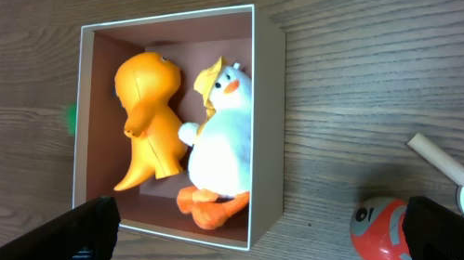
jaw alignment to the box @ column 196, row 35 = Left by 7 cm, then up by 0 cm.
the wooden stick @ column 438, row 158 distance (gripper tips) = 22 cm.
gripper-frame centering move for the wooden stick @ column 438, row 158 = Right by 15 cm, then down by 8 cm.
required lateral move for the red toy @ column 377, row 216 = Right.
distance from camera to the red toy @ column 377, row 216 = 23 cm.
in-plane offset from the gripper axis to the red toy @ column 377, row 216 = Right by 9 cm, then down by 11 cm.
